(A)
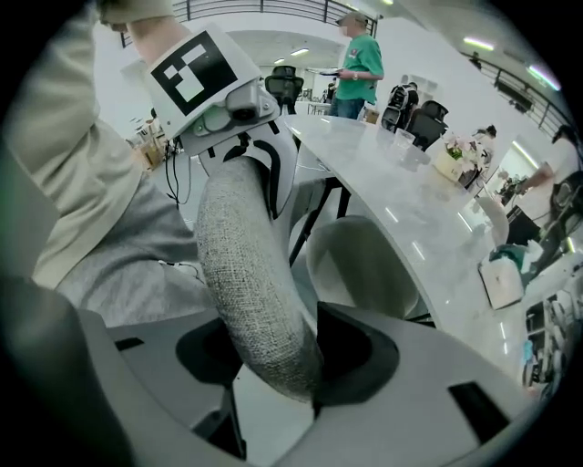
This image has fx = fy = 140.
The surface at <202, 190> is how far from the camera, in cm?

151.0 centimetres.

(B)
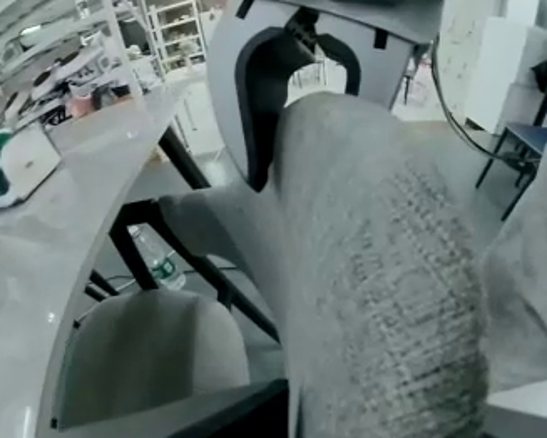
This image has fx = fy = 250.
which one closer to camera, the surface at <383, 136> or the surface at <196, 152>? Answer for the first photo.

The surface at <196, 152>.

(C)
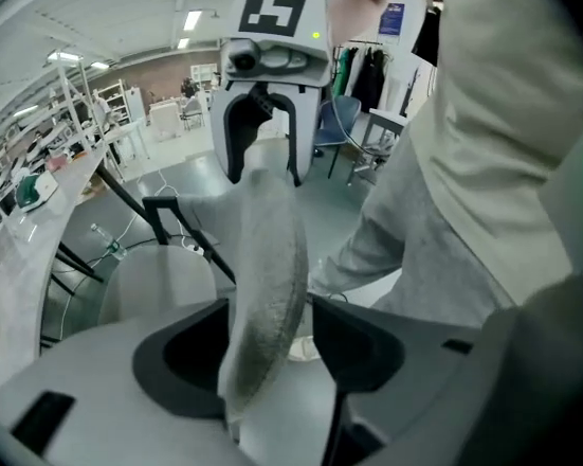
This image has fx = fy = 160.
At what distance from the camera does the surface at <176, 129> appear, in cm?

279.3 centimetres.

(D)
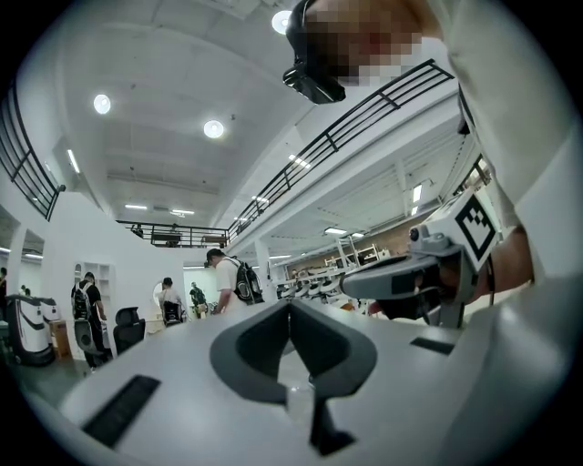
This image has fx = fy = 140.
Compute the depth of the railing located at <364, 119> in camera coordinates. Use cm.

176.8 centimetres.

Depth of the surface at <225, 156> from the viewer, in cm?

440.6 centimetres.

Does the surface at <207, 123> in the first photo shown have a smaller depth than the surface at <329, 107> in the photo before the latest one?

Yes.

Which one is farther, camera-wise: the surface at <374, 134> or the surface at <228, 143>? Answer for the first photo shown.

The surface at <374, 134>.

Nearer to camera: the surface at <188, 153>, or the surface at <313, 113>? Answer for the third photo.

The surface at <313, 113>.

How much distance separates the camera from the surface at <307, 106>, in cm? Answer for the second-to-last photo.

11.6 centimetres.

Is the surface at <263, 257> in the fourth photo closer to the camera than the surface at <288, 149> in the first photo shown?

No.

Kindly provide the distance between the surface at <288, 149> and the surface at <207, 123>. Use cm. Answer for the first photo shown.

9.0 centimetres.

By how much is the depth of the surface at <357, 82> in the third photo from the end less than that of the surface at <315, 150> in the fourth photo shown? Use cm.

235.7 centimetres.

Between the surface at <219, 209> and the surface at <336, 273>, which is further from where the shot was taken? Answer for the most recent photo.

The surface at <219, 209>.

